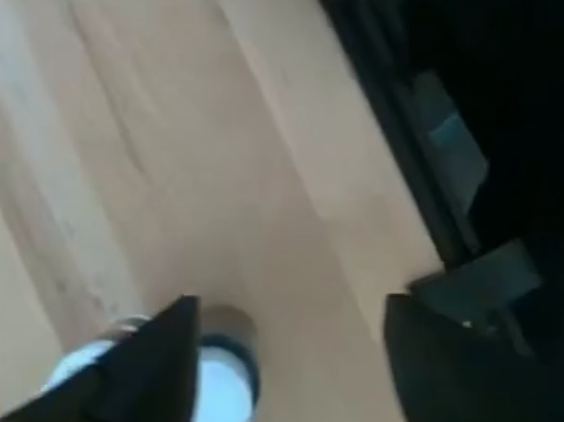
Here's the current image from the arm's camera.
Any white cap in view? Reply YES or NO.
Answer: YES
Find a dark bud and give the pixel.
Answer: There isn't a dark bud in this view.
